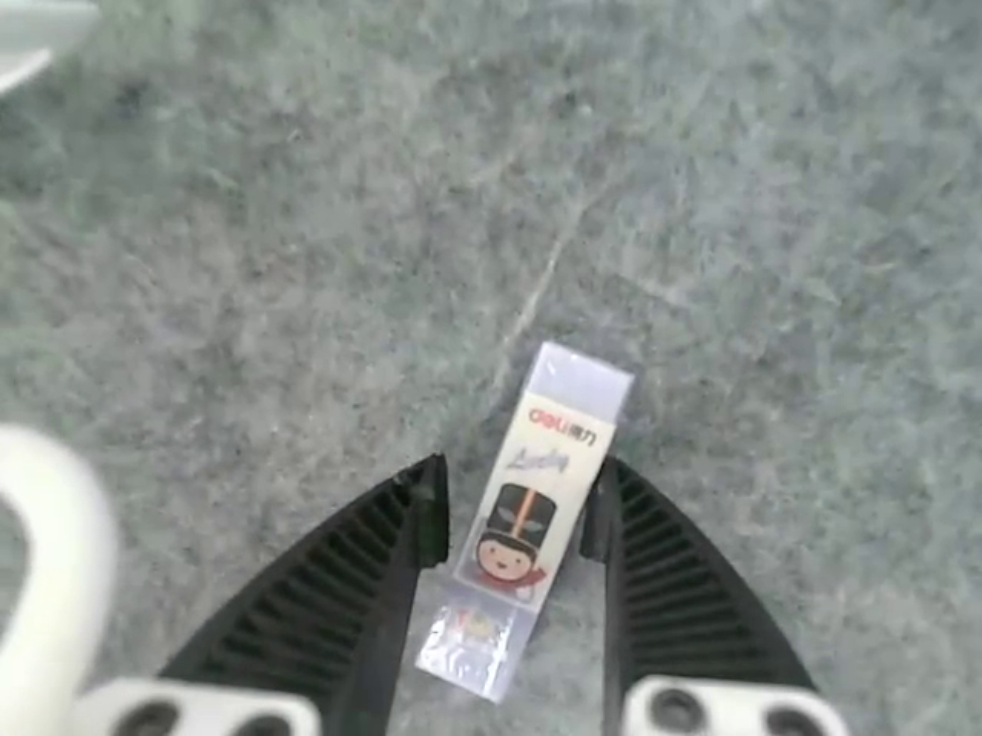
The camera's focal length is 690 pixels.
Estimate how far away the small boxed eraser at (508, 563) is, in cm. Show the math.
Actual span ≈ 6.1 cm
Endpoints: (460, 686), (589, 358)
Apparent span = √((589 − 460)² + (686 − 358)²) = 352 px
Distance from the camera = focal length × actual span / apparent span = 690 × 6.1 / 352 = 12.0 cm
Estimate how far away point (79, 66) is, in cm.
13.1
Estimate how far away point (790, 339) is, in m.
0.127
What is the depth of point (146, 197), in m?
0.132
